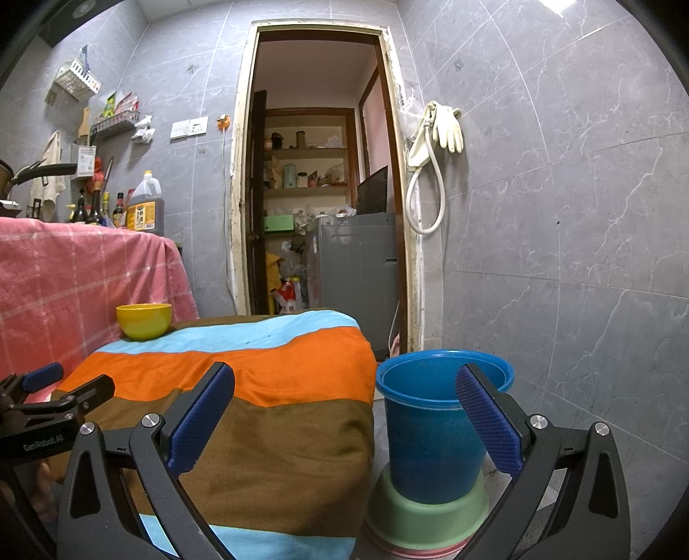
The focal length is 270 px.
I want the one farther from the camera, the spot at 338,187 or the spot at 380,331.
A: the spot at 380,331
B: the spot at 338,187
B

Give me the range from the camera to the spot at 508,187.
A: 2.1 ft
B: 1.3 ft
A

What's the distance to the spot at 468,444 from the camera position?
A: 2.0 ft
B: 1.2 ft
B

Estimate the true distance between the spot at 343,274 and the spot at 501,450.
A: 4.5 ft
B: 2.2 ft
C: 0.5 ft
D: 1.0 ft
A

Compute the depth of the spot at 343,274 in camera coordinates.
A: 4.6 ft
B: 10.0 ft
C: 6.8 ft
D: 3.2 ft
A

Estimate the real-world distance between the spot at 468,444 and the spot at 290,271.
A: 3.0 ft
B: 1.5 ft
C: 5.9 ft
C

